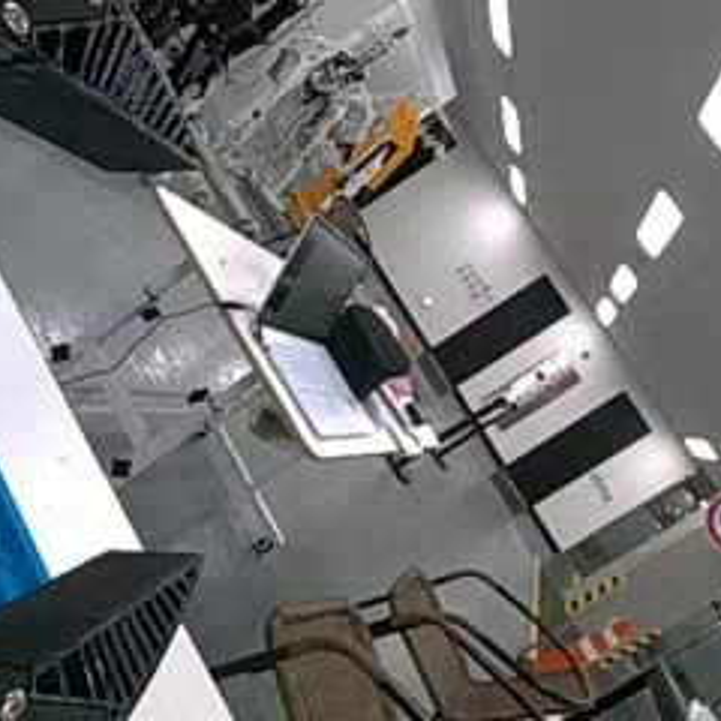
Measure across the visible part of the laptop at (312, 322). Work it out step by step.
Real size ≈ 39.2 cm
Edges: (309, 220), (317, 434)
Apparent size = √((317 − 309)² + (434 − 220)²) = 214 px
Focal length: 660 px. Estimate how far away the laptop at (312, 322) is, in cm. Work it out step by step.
Distance from the camera = focal length × real size / apparent size = 660 × 39.2 / 214 = 120.9 cm
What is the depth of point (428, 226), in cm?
813.2
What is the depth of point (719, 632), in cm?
878.8
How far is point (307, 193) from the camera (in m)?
6.598
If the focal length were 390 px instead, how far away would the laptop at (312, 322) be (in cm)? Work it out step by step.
Distance from the camera = focal length × real size / apparent size = 390 × 39.2 / 214 = 71.4 cm
